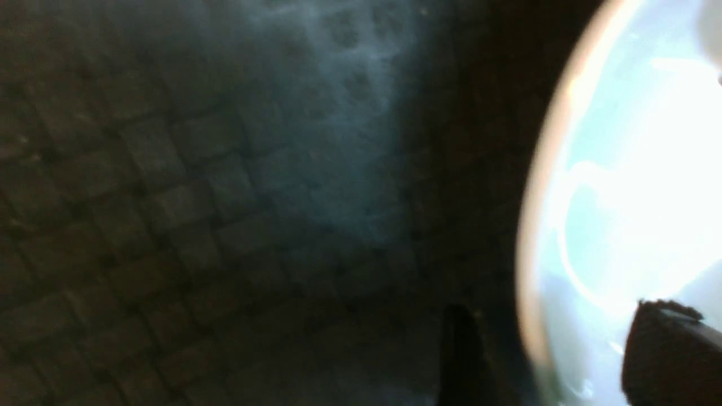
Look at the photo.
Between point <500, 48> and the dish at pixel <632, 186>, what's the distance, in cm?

about 4.9 centimetres

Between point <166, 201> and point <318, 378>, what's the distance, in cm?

about 4.9 centimetres

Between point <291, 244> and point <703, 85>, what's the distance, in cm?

about 10.2 centimetres

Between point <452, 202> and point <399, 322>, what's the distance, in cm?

about 2.9 centimetres

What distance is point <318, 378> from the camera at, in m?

about 0.109 metres

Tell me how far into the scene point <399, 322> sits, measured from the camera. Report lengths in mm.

about 114 millimetres

